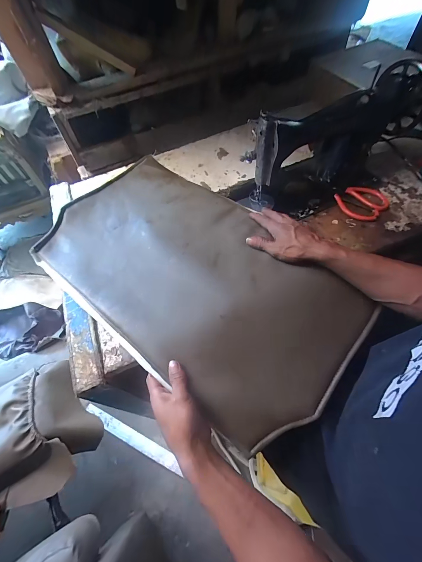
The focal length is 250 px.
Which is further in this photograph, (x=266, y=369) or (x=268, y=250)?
(x=268, y=250)

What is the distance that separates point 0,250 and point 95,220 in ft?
5.099

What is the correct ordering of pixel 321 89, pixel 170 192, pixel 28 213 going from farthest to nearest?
pixel 28 213 > pixel 321 89 > pixel 170 192

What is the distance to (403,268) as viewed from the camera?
41.4 cm

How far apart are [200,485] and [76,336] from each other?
314mm

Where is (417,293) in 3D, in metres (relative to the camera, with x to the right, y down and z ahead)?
(0.325, 0.020, 0.399)

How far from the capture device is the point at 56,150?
130.5 centimetres

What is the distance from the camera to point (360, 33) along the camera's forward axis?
1.404 m

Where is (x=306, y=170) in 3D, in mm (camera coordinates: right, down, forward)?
(253, -294, 674)

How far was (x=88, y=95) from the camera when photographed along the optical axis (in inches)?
25.32

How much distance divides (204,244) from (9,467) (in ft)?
2.424

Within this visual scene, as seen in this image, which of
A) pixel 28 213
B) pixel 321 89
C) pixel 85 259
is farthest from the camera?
pixel 28 213

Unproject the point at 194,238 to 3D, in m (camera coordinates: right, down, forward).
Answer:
(-0.035, -0.090, 0.540)

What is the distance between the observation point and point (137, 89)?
68.4 centimetres

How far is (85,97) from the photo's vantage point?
64.4 centimetres

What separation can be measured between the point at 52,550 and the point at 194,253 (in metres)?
0.691

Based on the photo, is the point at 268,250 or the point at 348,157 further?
the point at 348,157

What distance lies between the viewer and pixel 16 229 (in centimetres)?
162.9

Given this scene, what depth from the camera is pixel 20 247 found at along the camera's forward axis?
1596 millimetres

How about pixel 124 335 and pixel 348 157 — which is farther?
pixel 348 157

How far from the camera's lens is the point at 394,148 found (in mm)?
693

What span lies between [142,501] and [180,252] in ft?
3.125

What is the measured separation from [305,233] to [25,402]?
83.8 cm
